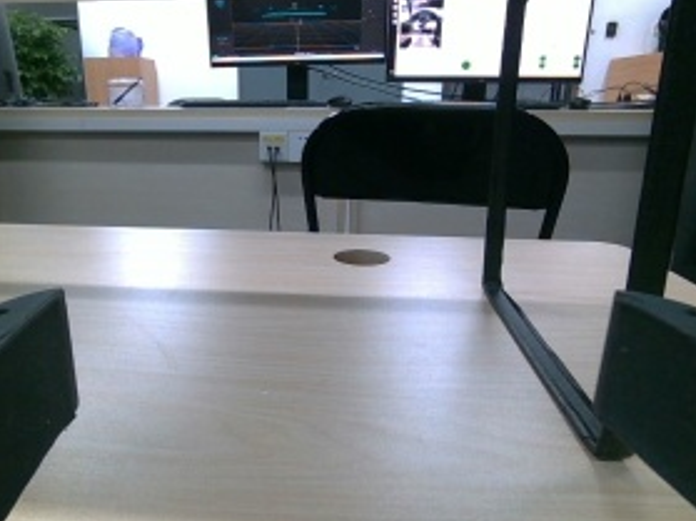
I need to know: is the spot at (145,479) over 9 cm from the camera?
yes
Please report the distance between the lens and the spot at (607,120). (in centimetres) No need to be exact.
The spot at (607,120) sits about 153 cm away.
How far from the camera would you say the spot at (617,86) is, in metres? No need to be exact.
That's 1.95 m.
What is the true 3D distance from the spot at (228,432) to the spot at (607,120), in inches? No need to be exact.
Straight line: 61 in.
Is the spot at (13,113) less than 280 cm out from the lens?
yes
